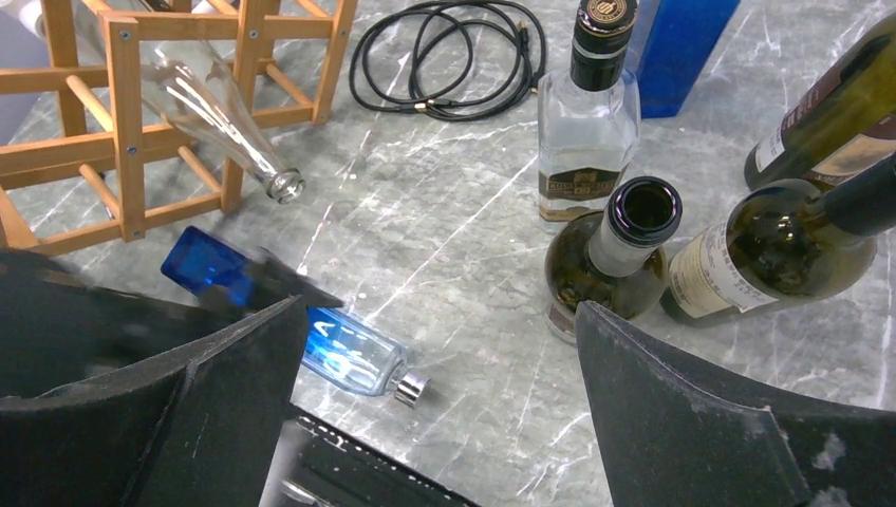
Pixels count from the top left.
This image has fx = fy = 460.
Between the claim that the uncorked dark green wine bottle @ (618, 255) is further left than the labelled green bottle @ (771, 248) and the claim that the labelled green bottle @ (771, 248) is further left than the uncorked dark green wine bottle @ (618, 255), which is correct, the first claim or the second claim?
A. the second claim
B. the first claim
B. the first claim

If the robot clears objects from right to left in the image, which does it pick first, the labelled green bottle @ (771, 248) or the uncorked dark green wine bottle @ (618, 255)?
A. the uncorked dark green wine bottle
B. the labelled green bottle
B. the labelled green bottle

